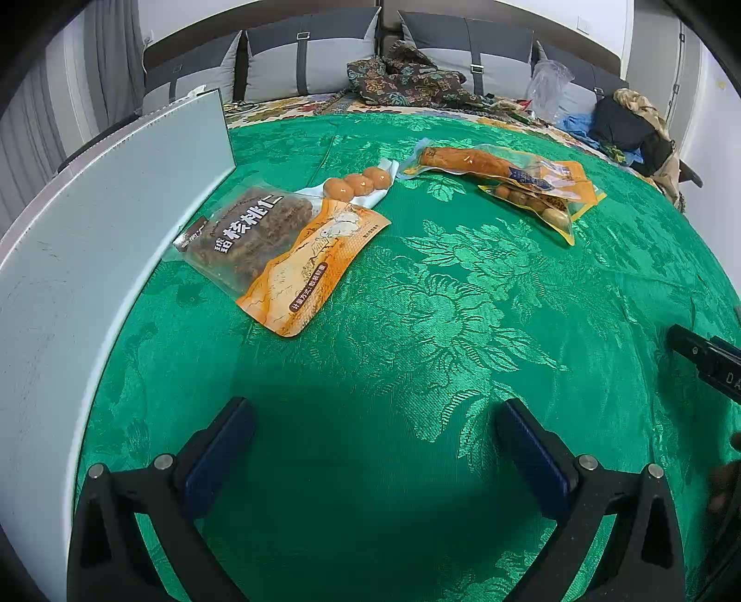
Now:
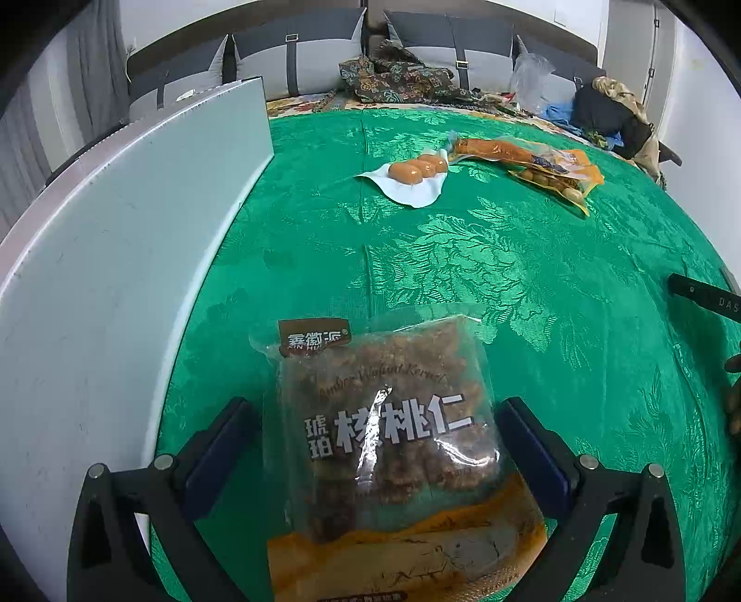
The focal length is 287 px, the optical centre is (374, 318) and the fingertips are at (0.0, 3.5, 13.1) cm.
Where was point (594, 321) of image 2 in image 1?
[534, 399]
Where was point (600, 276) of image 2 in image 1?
[567, 330]
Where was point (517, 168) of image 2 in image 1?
[490, 183]
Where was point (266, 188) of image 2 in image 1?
[211, 207]
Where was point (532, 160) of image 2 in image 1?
[508, 174]
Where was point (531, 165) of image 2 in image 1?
[506, 179]
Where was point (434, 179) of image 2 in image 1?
[366, 199]
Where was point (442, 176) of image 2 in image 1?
[379, 194]
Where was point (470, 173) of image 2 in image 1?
[430, 189]
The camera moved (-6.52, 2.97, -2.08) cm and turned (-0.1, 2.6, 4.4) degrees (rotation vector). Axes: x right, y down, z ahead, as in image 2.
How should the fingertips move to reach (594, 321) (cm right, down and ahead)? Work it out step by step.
Same point in image 1: (534, 399)
Lens distortion: too large to triangulate
Depth by eye ≈ 13.9 cm
Right of the camera ≈ 13.6 cm
Down from the camera ≈ 0.2 cm
Offset = (right, down, depth) - fingertips = (13.6, 0.2, 13.9) - (0.0, 3.5, 13.1) = (13.6, -3.3, 0.8) cm
Would closing now pinch that exact spot? no
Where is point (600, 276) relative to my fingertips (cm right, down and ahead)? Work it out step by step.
Same point in image 1: (567, 330)
Lens distortion: too large to triangulate
Depth by eye ≈ 16.3 cm
Right of the camera ≈ 16.9 cm
Down from the camera ≈ -3.1 cm
Offset = (right, down, depth) - fingertips = (16.9, -3.1, 16.3) - (0.0, 3.5, 13.1) = (16.9, -6.6, 3.2) cm
Would closing now pinch that exact spot? no
